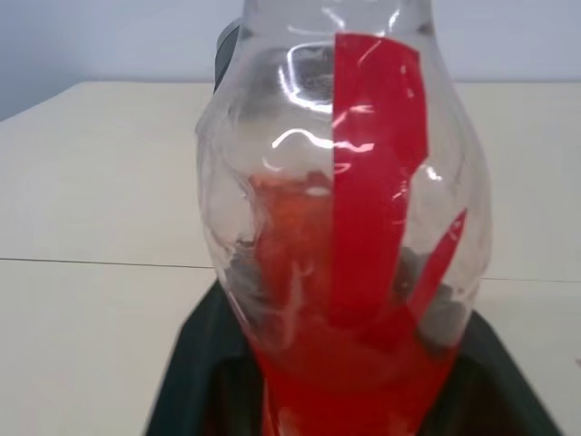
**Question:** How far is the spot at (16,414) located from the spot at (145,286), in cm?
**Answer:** 7.6cm

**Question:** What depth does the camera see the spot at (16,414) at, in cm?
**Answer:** 14.2cm

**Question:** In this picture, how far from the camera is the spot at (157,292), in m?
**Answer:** 0.196m

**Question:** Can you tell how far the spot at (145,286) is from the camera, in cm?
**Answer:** 20.0cm

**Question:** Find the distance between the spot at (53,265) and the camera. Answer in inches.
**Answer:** 8.6in

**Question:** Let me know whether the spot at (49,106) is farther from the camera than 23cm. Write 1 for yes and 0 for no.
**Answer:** 1

